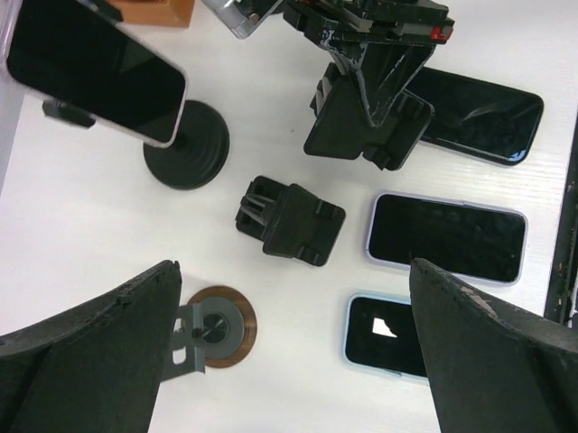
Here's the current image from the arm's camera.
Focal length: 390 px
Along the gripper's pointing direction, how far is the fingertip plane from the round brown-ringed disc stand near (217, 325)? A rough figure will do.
The gripper's remaining advance to be level with the round brown-ringed disc stand near (217, 325) is 106 mm.
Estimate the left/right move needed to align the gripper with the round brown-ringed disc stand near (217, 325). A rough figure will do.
With respect to the gripper tips, the lateral displacement of the round brown-ringed disc stand near (217, 325) is 89 mm left.
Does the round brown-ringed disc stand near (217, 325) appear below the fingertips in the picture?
Yes.
